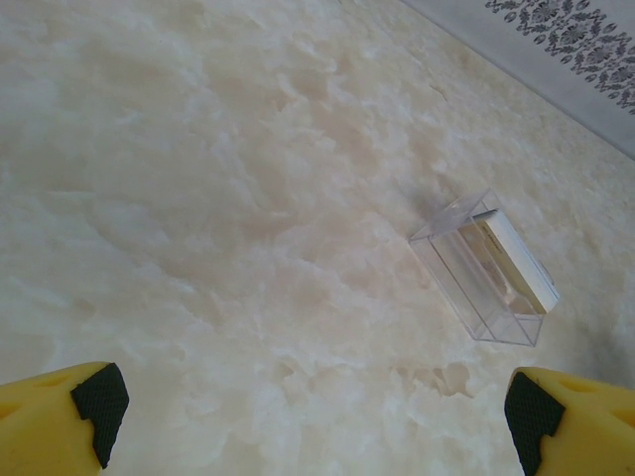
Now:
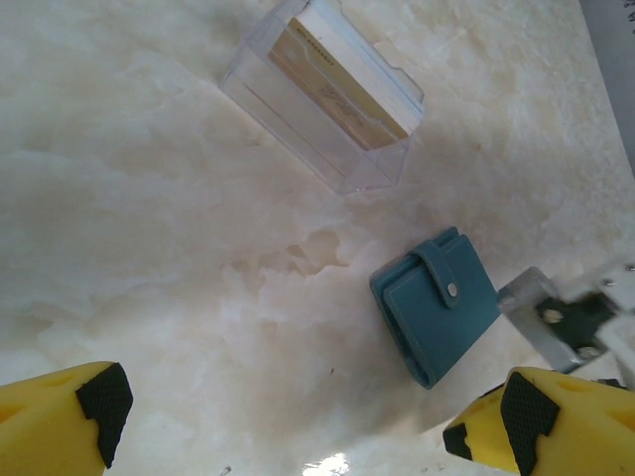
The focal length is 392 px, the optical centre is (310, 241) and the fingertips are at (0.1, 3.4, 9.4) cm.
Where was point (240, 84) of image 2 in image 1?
[429, 245]
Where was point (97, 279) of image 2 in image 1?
[321, 351]
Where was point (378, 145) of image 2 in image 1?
[519, 312]
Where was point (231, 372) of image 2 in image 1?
[383, 451]
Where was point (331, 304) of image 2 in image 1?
[457, 424]
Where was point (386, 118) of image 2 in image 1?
[531, 296]
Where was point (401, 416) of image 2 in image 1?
out of view
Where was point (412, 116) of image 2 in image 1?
[550, 299]
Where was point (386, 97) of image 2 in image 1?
[534, 282]
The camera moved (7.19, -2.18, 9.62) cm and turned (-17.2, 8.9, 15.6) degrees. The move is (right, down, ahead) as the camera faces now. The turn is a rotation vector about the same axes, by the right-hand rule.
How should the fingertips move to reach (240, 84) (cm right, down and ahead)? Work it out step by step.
Same point in image 1: (429, 245)
Lens distortion: small
Without the rotation = (429, 245) rotated by (17.2, -8.9, -15.6) degrees = (350, 102)
Shift in x = 350 - 240 = 110 px
Pixels from centre = 350 - 310 = 40 px
Depth = (focal length * move right - pixels from centre * move ahead) / shift = (392 * 7.19 - 40 * 9.62) / 110 = (2818.48 - 384.8) / 110 = 2433.68 / 110 = 22.1 cm
Right of the camera = (x - centre x) * depth / focal length = (240 - 310) * 22.1 / 392 = -3.9 cm
Down from the camera = (y - centre y) * depth / focal length = (84 - 241) * 22.1 / 392 = -8.9 cm
Offset = (right, down, depth) - fingertips = (-3.9, -8.9, 22.1) - (0.1, 3.4, 9.4) = (-4.0, -12.3, 12.7) cm
Between the fingers? no
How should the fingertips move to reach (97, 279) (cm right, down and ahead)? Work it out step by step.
Same point in image 1: (321, 351)
Lens distortion: small
Without the rotation = (321, 351) rotated by (17.2, -8.9, -15.6) degrees = (273, 233)
Shift in x = 273 - 97 = 176 px
Pixels from centre = 273 - 310 = -37 px
Depth = (focal length * move right - pixels from centre * move ahead) / shift = (392 * 7.19 - (-37) * 9.62) / 176 = (2818.48 - (-355.94)) / 176 = 3174.42 / 176 = 18.0 cm
Right of the camera: about -9.9 cm
Down from the camera: about 1.8 cm
Offset = (right, down, depth) - fingertips = (-9.9, 1.8, 18.0) - (0.1, 3.4, 9.4) = (-10.0, -1.6, 8.6) cm
Between the fingers? no
